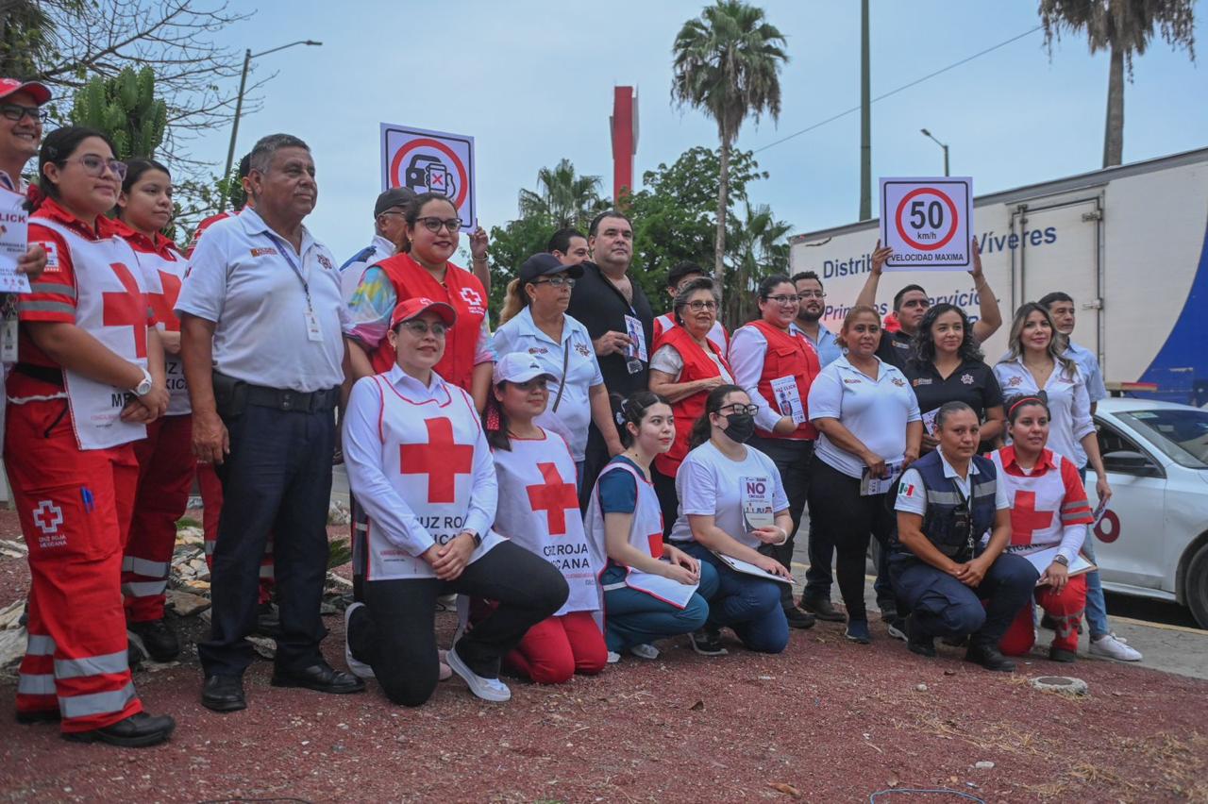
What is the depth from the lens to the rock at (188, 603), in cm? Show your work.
Opposite edges: (166, 600), (210, 608)
Physical span parallel to the image plane ≈ 21.9 cm
Span in pixels = sqrt((210 - 166)^2 + (608 - 600)^2) = 45 px
Focal length ≈ 1100 px
Depth = focal length * physical span / span in pixels = 1100 * 21.9 / 45 = 535.3 cm
